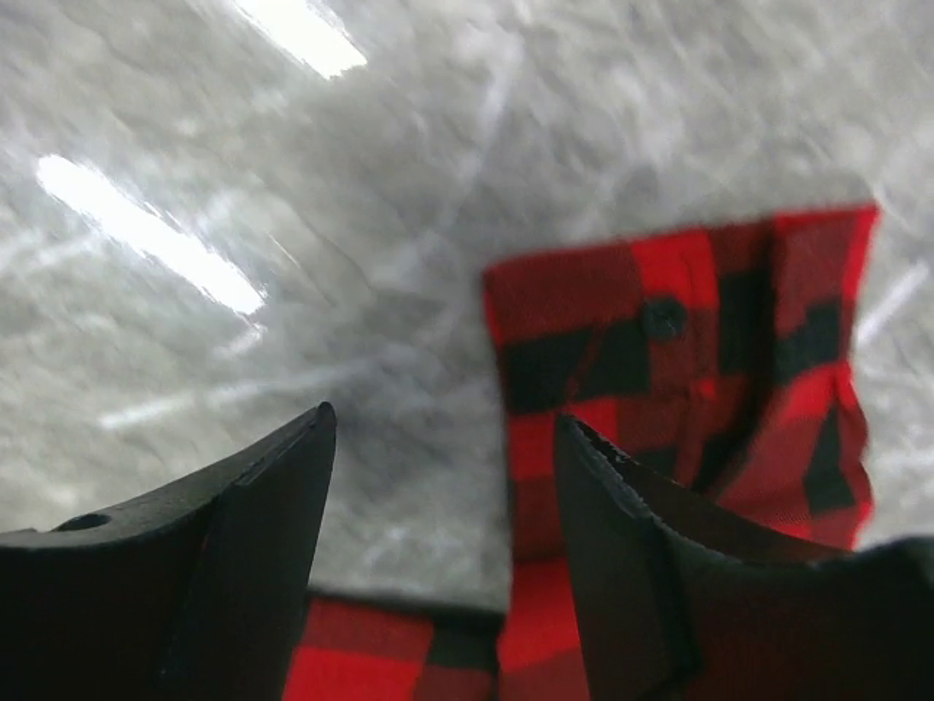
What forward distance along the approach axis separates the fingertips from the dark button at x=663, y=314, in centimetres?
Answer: 2.1 centimetres.
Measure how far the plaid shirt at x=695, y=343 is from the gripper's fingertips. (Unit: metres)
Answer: 0.070 metres.
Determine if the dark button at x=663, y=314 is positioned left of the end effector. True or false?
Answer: False.
